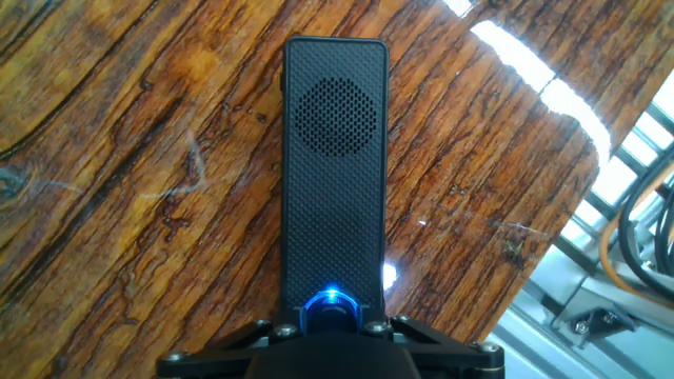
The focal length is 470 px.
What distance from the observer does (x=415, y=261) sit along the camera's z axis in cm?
33.2

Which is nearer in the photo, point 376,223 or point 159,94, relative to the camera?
point 376,223

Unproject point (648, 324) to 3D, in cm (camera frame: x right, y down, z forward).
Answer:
(19.7, 8.9, 30.5)

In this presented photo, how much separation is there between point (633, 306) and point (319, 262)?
8.02 inches

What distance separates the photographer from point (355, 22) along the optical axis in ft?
1.033

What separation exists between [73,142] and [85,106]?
0.076 feet

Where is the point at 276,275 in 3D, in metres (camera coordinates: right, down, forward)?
(-0.043, 0.060, 0.318)

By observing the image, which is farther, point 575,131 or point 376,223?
point 575,131

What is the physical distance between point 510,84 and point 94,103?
0.273 meters

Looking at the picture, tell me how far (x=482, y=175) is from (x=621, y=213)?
11.1 cm

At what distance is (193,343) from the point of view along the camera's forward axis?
31.3 centimetres

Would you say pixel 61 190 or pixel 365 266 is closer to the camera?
pixel 365 266

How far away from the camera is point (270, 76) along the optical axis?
30.9cm

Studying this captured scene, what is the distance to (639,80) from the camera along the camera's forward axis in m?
0.345

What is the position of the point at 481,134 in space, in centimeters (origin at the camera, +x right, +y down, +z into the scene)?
(9.8, -3.6, 33.2)

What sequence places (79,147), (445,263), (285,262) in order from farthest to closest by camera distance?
(445,263) → (79,147) → (285,262)

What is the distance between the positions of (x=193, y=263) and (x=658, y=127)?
1.135 ft

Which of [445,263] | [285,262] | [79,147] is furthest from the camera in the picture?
[445,263]

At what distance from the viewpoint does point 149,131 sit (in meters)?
0.301

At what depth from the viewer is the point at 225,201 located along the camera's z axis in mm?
310

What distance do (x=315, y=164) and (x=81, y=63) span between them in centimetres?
16.1

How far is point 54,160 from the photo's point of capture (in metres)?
0.292

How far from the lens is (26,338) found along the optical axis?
0.298 metres
